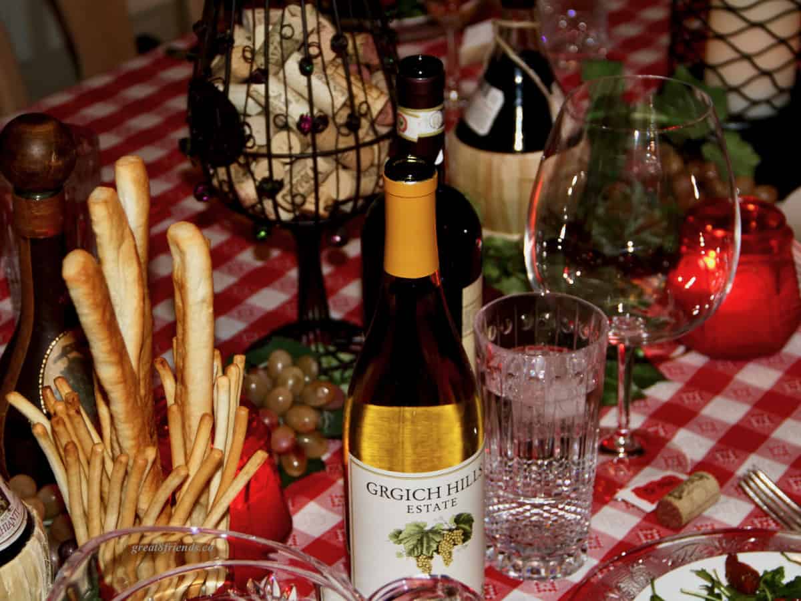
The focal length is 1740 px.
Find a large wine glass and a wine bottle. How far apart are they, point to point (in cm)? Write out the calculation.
Large wine glass: pixel (637, 216), depth ≈ 115.7 cm
Wine bottle: pixel (448, 201), depth ≈ 110.7 cm
Offset in the image plane ≈ 12.7 cm
Depth offset = 115.7 − 110.7 = 5.0 cm
Straight-line distance = √(offset in the image plane² + depth offset²) = √(12.7² + 5.0²) = 13.6 cm
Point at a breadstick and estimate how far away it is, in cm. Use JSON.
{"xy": [141, 232], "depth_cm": 97.6}
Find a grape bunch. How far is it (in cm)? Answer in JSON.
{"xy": [292, 406], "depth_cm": 115.0}
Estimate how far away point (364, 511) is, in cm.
96.9
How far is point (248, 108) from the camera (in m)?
1.162
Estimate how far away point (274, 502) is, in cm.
104.5
